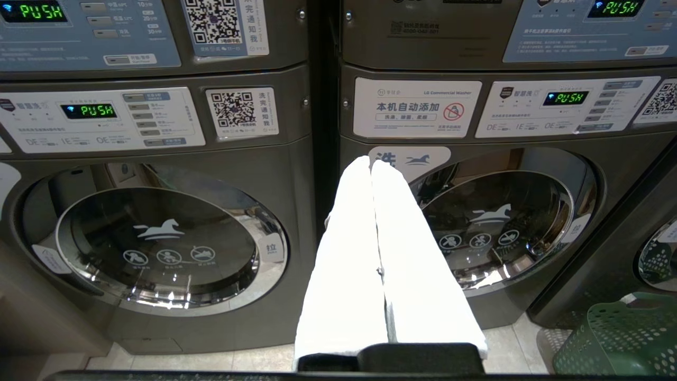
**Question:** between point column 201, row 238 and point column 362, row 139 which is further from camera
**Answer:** point column 201, row 238

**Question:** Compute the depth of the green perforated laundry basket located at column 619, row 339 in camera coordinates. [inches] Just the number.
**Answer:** 45.3

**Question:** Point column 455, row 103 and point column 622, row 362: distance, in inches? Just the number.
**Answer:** 49.2

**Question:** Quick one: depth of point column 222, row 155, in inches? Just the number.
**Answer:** 23.2

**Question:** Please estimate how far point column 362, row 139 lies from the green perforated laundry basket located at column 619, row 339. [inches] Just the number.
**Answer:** 47.4

